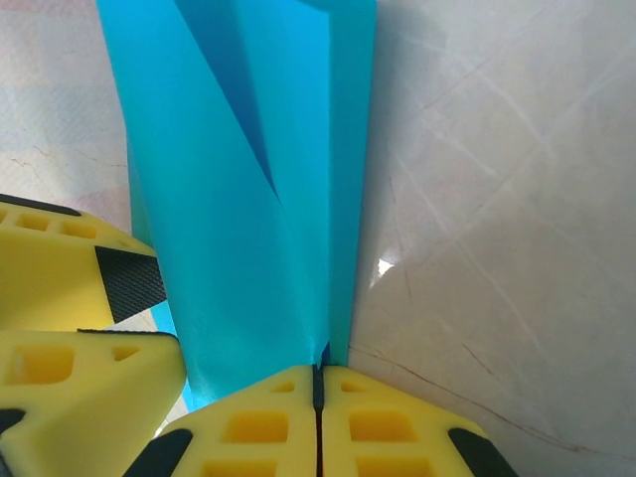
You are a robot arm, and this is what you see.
The distance from the camera to the point at (122,287) is 12.5 cm.
The distance from the camera to the point at (315,136) is 6.7 cm.
The distance from the camera to the point at (391,455) is 5.7 cm.
The distance from the camera to the point at (511,379) is 6.4 cm.
